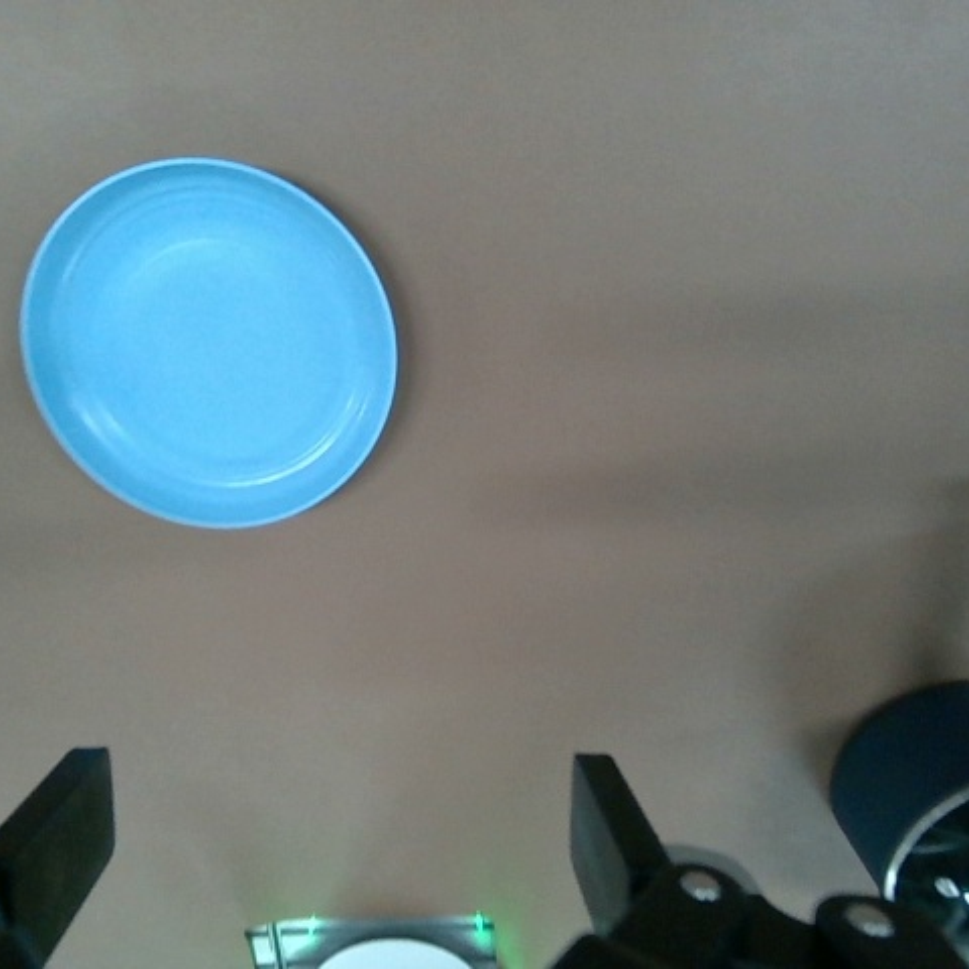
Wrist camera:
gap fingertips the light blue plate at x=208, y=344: 317 millimeters
